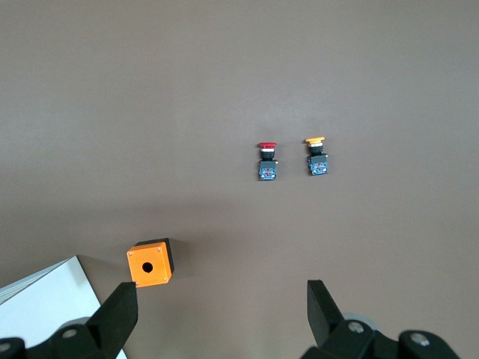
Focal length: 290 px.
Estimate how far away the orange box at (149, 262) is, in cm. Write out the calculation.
Physical span ≈ 8.4 cm
Endpoints: (129, 266), (171, 259)
Span in the image = sqrt((171 - 129)^2 + (266 - 259)^2) = 43 px
Depth = focal length * physical span / span in the image = 290 * 8.4 / 43 = 56.7 cm
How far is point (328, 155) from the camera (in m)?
0.63
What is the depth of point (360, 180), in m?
0.63
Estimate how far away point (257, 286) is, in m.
0.66
